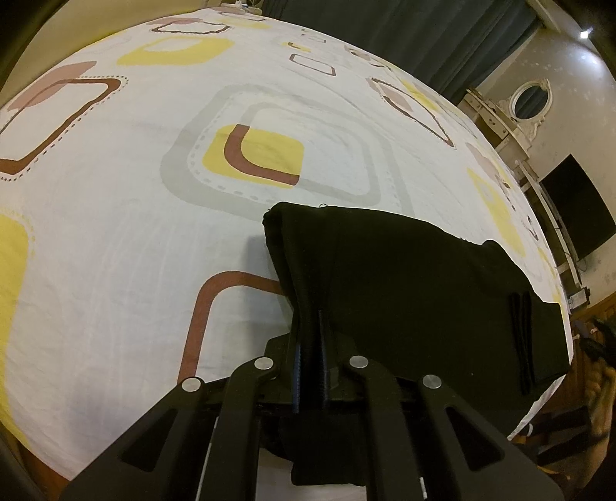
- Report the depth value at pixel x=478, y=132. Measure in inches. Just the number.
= 40.2
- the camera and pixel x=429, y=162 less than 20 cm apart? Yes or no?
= no
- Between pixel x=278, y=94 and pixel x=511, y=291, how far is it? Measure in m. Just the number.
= 0.399
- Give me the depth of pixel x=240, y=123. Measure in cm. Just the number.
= 20.4
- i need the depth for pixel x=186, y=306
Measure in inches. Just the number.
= 4.5
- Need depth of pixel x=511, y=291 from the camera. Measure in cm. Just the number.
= 21.8
